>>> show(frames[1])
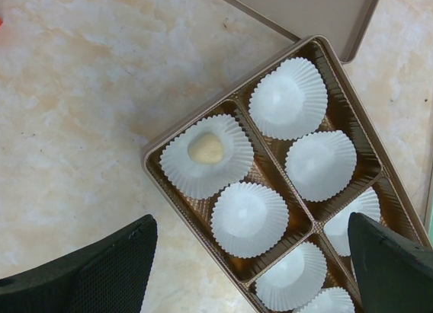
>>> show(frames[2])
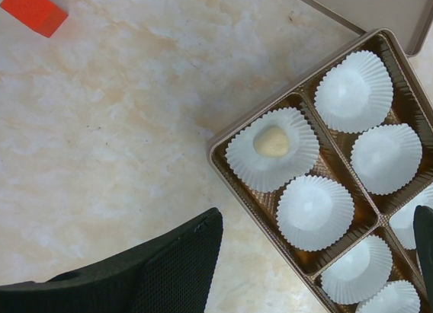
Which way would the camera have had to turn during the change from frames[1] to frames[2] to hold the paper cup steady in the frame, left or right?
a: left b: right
b
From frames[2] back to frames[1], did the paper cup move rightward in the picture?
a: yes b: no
b
